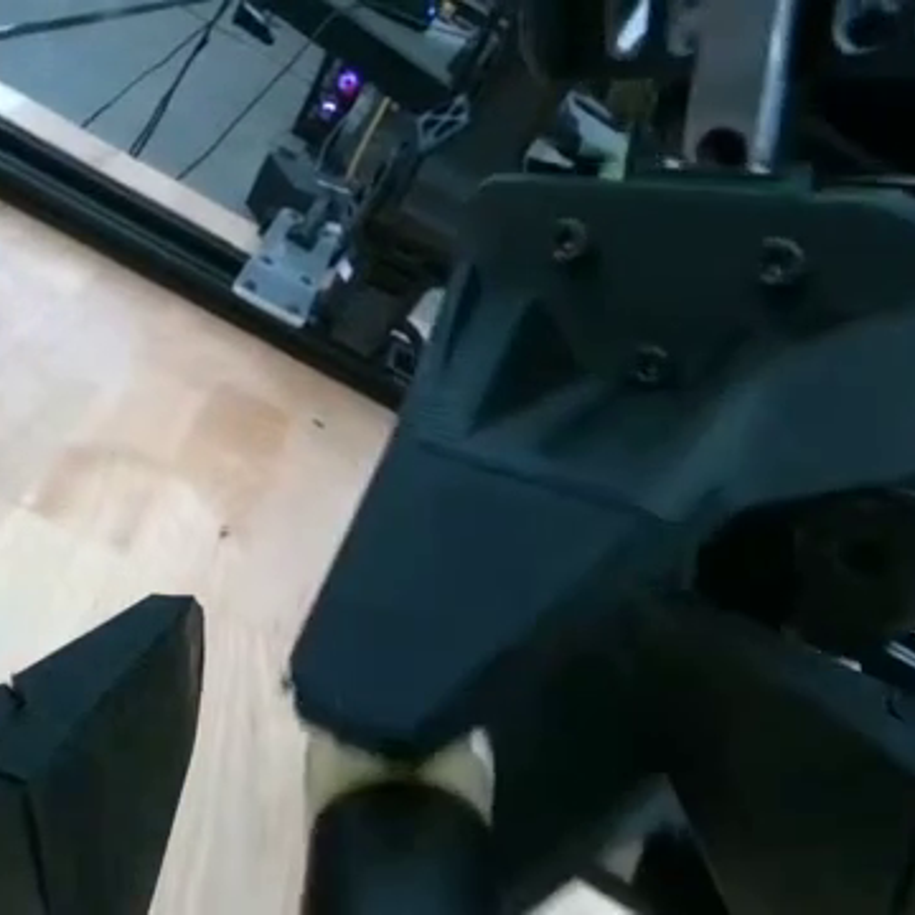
1. Give me the in-plane correction for aiming the gripper at the dark cap at pixel (397,852).
0.5 centimeters left and 0.3 centimeters down
